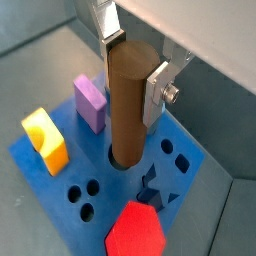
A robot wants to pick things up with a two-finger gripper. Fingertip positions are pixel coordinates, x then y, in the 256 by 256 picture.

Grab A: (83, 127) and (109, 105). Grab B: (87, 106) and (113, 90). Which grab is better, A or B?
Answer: A

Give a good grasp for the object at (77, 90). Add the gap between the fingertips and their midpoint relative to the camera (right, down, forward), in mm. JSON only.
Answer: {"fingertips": [[72, 93], [109, 121]], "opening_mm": 72, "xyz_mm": [-56, -25, 254]}

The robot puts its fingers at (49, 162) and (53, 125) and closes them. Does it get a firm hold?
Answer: No

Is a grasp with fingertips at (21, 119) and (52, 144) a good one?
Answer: No

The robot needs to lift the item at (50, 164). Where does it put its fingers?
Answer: [[36, 155], [64, 131]]

